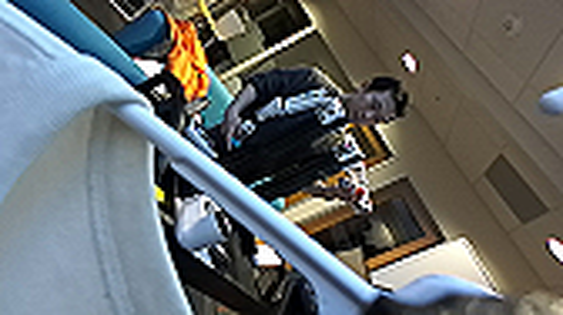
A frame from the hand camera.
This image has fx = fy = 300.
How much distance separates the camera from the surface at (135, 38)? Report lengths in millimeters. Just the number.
1595
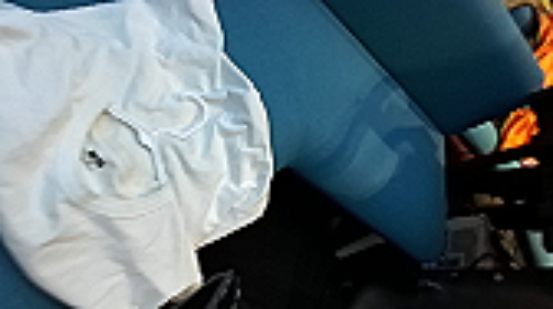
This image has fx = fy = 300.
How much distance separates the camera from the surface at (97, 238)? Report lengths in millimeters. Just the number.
377
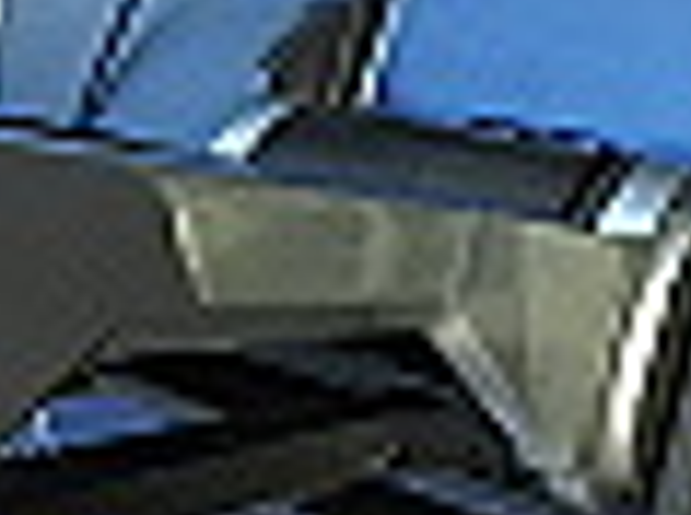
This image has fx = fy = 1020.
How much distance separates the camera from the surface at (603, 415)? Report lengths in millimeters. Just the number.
320
